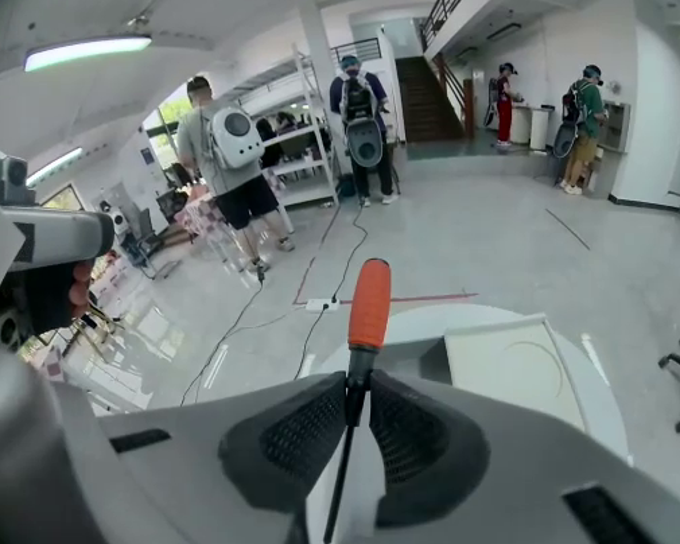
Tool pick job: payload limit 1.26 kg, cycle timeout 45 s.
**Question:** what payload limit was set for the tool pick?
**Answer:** The payload limit is 1.26 kg.

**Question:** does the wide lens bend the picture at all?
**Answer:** Yes, there's strong fisheye distortion, with the room looking curved and tilted toward the edges.

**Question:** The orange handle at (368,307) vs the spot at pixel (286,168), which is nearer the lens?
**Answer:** The orange handle at (368,307)

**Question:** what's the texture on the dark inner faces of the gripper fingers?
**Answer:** a fine grid of small bumps or holes

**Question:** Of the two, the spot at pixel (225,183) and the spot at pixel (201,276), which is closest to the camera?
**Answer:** The spot at pixel (225,183)

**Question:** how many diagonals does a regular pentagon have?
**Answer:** A regular pentagon has five diagonals.

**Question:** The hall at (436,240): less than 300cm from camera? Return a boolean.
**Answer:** True

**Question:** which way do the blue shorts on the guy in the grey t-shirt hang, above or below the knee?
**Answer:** They're black shorts, not blue.

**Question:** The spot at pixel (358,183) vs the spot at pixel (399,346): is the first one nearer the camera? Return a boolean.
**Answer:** False

